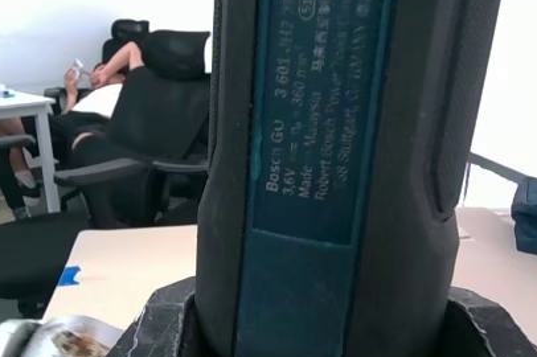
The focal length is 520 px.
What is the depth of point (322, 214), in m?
0.06
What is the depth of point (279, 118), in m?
0.06
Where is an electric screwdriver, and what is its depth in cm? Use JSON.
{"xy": [352, 40], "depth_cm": 5.7}
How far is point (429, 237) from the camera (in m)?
0.06
